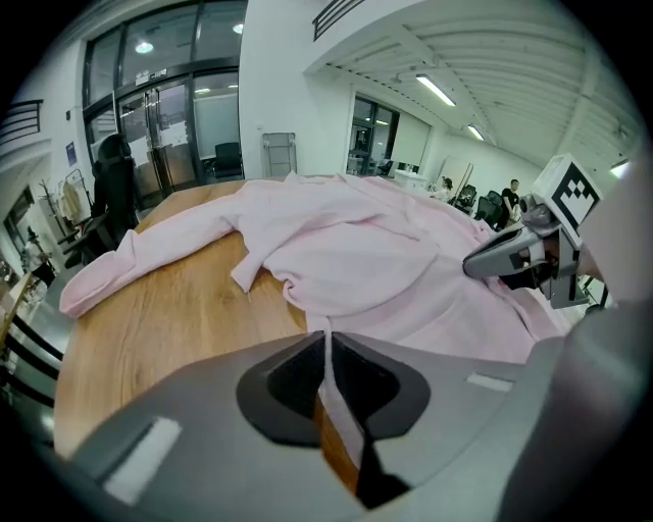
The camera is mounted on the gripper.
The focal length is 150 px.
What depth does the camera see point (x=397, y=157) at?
420.4 cm.
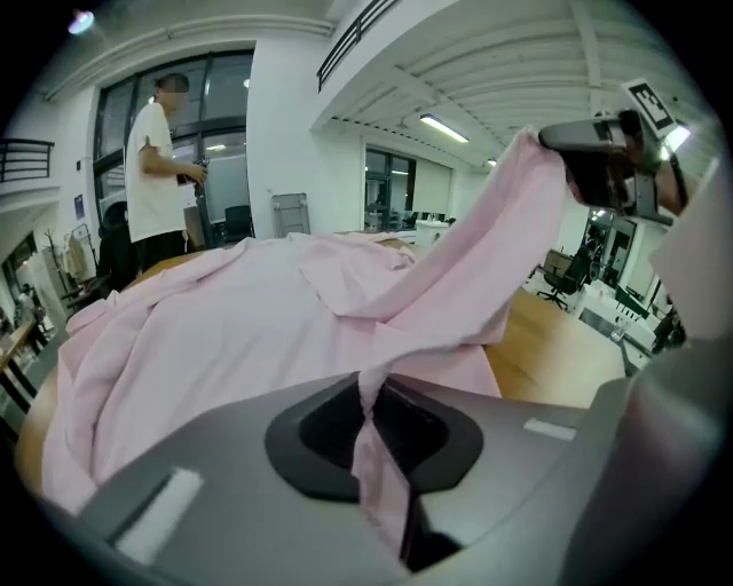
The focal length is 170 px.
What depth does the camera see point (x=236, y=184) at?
261.9 cm.
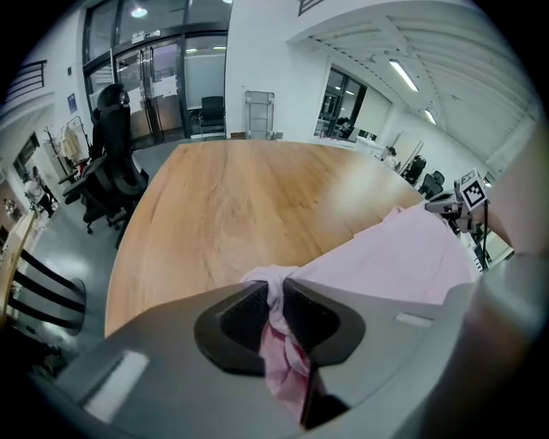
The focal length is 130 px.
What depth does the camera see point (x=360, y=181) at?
33.3 cm.
